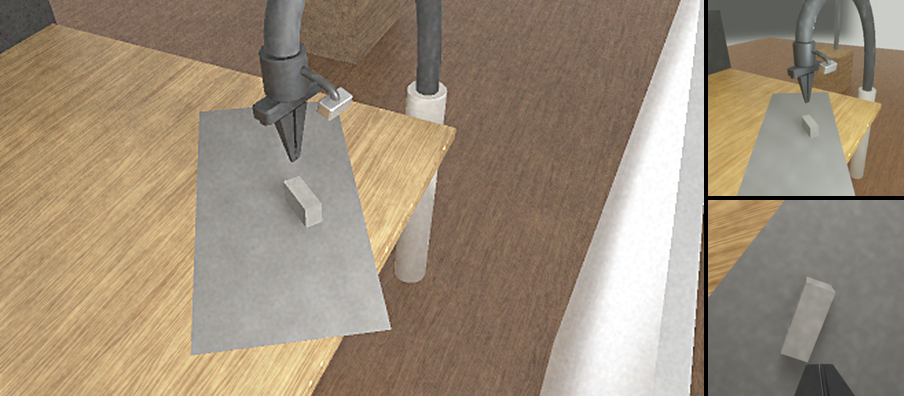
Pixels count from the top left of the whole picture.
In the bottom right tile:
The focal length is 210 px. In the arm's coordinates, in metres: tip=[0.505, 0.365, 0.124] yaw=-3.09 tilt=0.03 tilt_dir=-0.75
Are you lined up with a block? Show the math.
Block: pixel (807, 319)
Going straight down, the gripper lands at: (815, 325)
Gap right in the image ≈ -0.009 m
Gap up in the image ≈ 0.007 m
Image right, in the arm's axes = (cos(yaw), sin(yaw)) = (cos(-3.09), sin(-3.09)) = (-0.999, -0.052)
Image up, in the arm's axes = (-sin(yaw), cos(yaw)) = (0.052, -0.999)
Move = gap right × image right + gap up × image up = -0.009 × (-0.999, -0.052) + 0.007 × (0.052, -0.999) = (0.009, -0.007) m
Goal = tip + move = (0.505, 0.365) + (0.009, -0.007) = (0.514, 0.358) m
Distance to move = √(0.009² + (-0.007)²) = 0.011 m
Lined up (within 0.02 m)? 0.011 < 0.02, so yes
